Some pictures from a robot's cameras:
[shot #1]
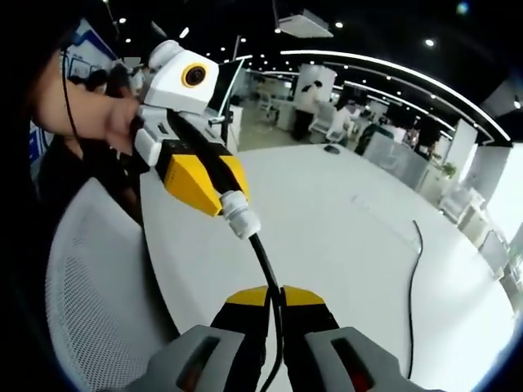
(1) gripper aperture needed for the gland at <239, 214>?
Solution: About 1.7 centimetres across.
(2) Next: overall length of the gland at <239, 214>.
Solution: I'd guess 3.3 centimetres.
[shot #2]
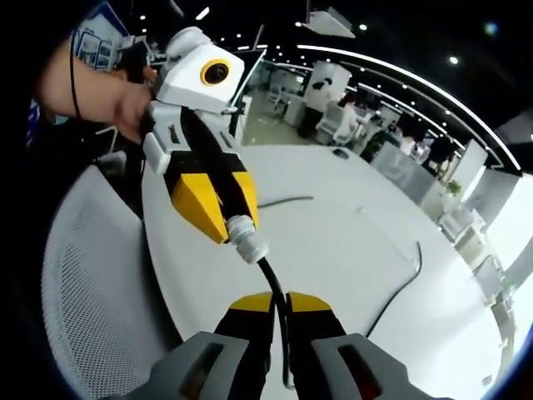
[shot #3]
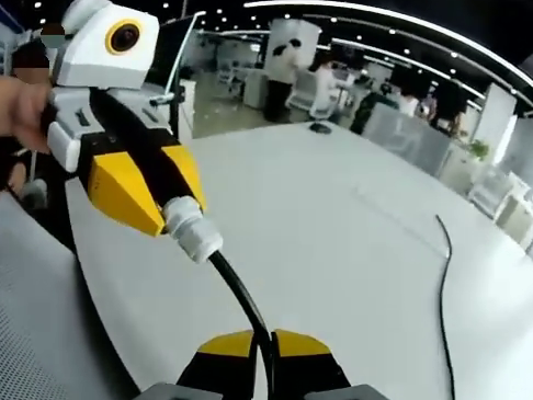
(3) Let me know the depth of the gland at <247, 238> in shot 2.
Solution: Close to 10.4 centimetres.
